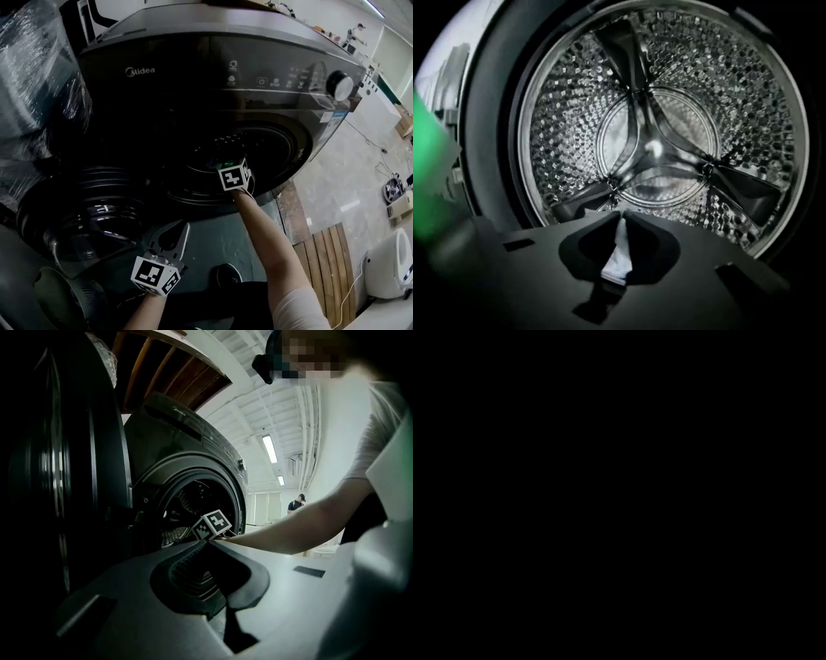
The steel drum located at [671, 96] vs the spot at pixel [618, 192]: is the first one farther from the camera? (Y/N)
N.
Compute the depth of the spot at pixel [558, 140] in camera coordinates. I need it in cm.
27.1 cm.
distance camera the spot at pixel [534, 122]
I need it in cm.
18.9 cm.
